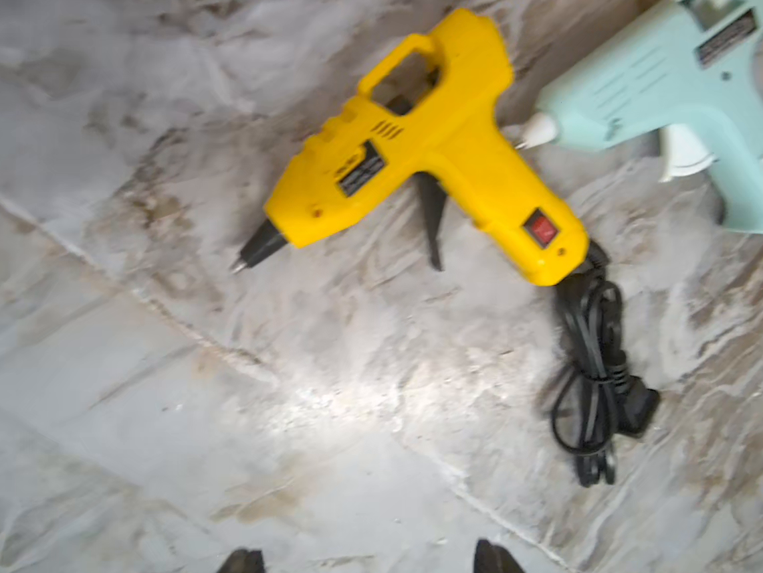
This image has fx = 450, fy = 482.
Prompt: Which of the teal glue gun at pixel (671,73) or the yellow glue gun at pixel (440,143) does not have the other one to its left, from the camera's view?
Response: The yellow glue gun

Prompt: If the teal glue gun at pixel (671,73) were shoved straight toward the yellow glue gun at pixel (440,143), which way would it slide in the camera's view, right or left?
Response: Left

